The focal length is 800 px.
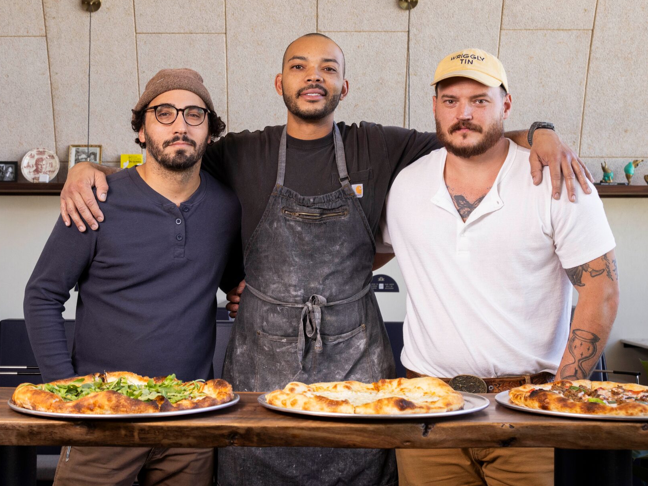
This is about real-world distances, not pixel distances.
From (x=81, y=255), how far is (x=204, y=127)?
47 centimetres

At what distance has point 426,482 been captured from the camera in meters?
1.97

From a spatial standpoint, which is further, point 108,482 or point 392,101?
point 392,101

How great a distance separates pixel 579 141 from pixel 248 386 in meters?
4.39

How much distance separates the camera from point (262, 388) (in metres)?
2.18

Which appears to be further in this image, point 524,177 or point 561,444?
point 524,177

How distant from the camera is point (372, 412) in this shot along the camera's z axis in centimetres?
136

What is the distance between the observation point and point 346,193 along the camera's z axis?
2273 millimetres

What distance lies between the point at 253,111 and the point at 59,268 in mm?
3862

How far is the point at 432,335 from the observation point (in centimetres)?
201

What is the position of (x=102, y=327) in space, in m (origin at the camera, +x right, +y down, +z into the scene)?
(-0.57, 0.22, 2.05)

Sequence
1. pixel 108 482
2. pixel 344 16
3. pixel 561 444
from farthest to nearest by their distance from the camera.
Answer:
pixel 344 16 → pixel 108 482 → pixel 561 444

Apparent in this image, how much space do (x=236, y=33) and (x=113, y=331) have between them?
3.82 m

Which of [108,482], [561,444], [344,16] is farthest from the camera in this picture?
[344,16]

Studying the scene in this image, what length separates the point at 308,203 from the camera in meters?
2.26

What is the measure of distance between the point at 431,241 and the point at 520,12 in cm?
390

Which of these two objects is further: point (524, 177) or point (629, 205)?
point (629, 205)

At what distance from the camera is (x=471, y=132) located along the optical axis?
206 centimetres

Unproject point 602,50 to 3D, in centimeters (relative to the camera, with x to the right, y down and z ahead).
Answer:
(192, -134, 561)

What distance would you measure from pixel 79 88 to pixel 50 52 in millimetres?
311

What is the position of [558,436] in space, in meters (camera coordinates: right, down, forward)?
(0.37, 0.31, 1.33)

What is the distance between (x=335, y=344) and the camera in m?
2.20

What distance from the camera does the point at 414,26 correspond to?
5461 mm
